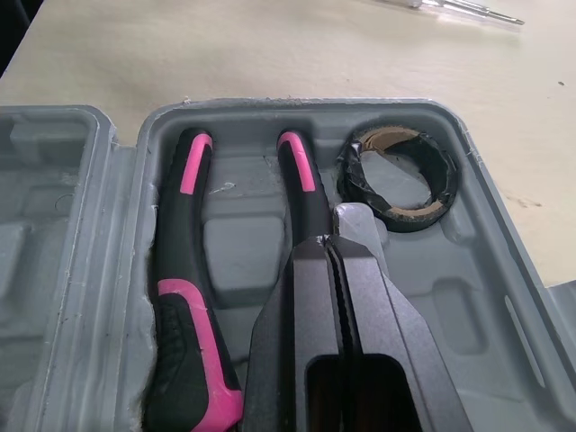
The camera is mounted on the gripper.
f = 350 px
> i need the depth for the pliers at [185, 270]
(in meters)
Approx. 0.101 meters
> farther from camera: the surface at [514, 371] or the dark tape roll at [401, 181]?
The dark tape roll at [401, 181]
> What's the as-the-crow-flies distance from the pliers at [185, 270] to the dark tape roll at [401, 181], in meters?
Approx. 0.087 meters
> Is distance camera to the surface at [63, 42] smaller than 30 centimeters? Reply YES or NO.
YES
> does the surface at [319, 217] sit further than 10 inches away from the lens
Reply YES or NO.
NO
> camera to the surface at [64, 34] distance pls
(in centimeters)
Approx. 18.4 centimeters
